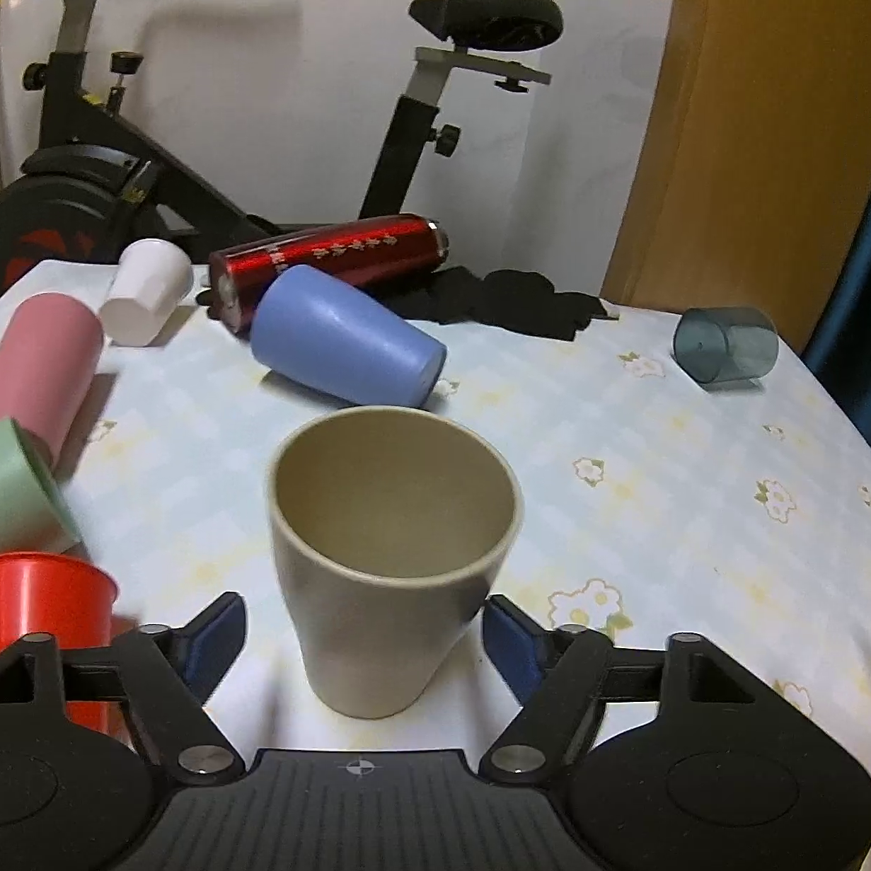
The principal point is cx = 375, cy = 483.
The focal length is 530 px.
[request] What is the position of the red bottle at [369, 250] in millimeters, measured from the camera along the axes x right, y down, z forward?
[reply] (1, -170, 372)
